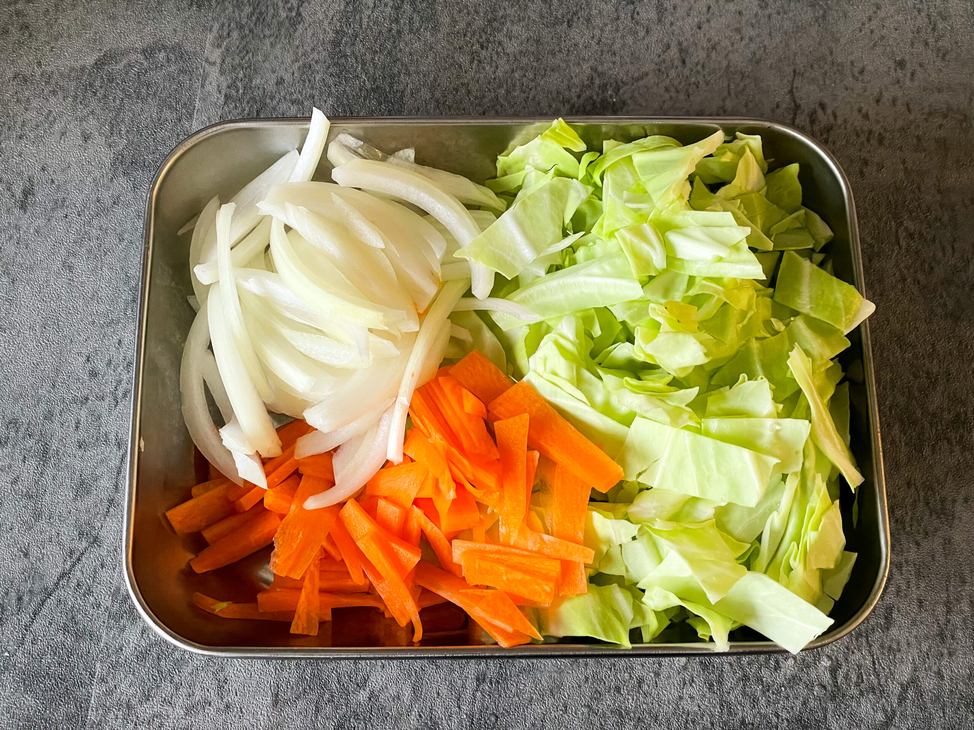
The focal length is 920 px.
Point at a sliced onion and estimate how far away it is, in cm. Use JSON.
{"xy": [199, 399], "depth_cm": 30.1}
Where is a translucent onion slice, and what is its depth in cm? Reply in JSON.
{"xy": [235, 306], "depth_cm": 29.0}
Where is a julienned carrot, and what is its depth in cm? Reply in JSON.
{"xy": [385, 564], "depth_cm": 28.0}
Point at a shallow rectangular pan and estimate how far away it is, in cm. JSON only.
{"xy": [468, 158], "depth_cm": 31.8}
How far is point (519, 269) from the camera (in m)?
0.293
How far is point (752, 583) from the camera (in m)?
0.275
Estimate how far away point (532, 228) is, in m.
0.294
